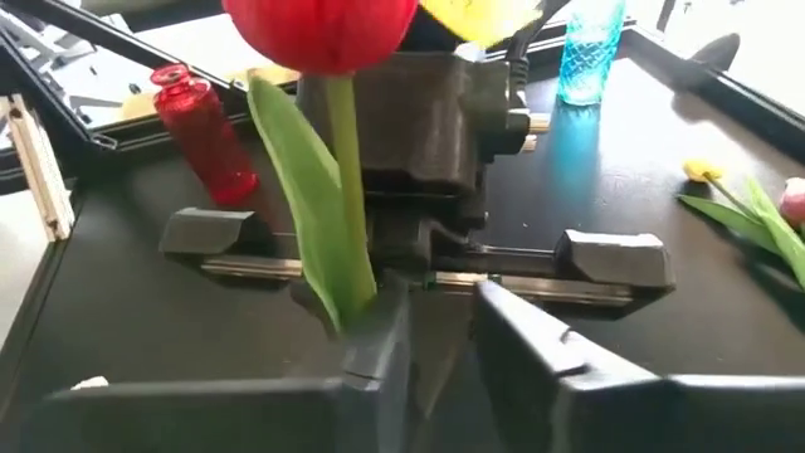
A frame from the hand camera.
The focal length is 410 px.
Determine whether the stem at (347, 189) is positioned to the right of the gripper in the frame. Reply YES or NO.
NO
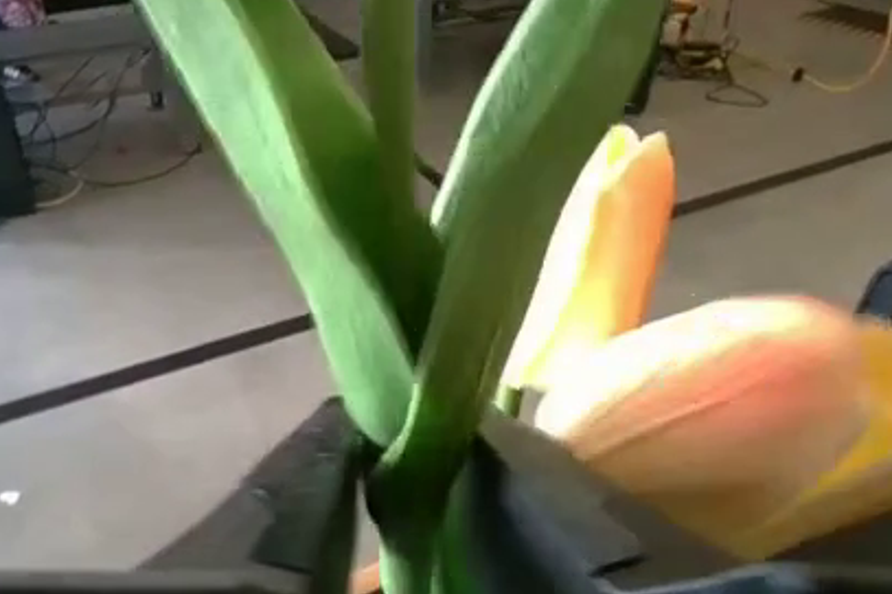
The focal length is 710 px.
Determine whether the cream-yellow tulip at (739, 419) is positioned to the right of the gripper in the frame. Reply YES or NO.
YES
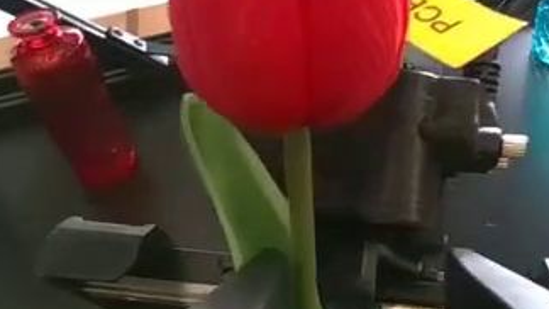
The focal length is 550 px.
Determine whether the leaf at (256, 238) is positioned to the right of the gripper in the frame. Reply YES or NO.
NO
